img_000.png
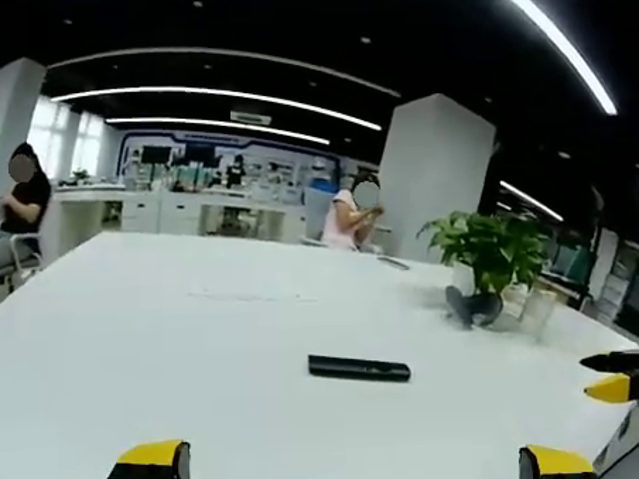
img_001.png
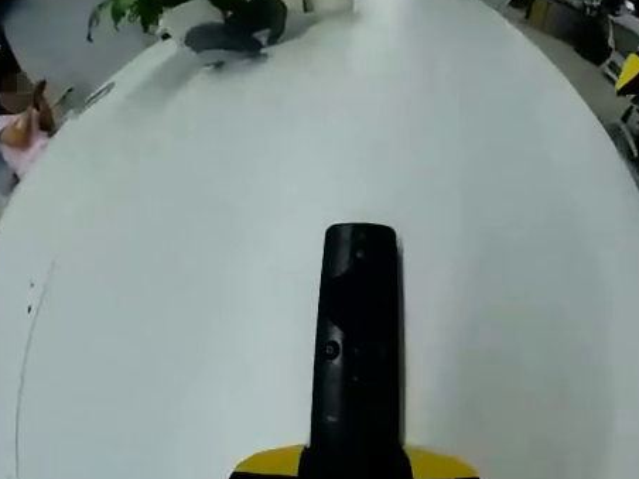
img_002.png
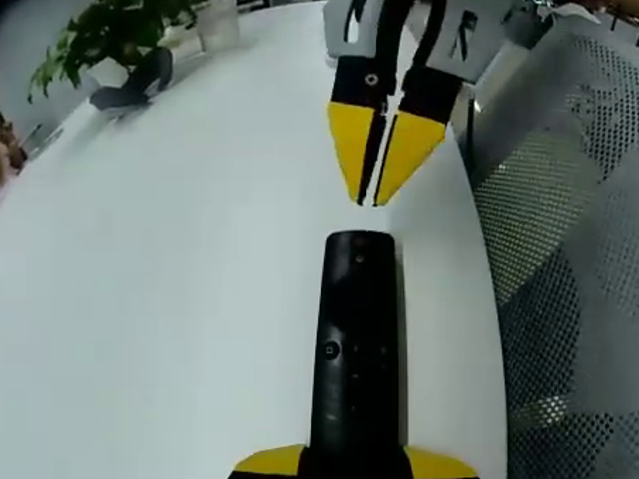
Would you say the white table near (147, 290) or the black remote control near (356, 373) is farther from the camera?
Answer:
The white table, by depth.
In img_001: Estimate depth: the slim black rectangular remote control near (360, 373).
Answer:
Close to 113 mm.
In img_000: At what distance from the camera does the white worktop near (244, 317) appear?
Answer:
Somewhere near 509 mm.
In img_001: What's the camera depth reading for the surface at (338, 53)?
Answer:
About 335 mm from the camera.
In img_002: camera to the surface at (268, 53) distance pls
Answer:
Close to 458 mm.
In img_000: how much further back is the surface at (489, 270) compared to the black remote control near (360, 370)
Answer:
Around 313 mm, I think.
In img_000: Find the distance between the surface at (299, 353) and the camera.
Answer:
It's about 422 mm away.
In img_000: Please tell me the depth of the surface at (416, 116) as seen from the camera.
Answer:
Looks like 3060 mm.
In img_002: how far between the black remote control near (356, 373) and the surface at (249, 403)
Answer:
roughly 62 mm
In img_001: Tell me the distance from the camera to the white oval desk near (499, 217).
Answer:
Roughly 169 mm from the viewpoint.
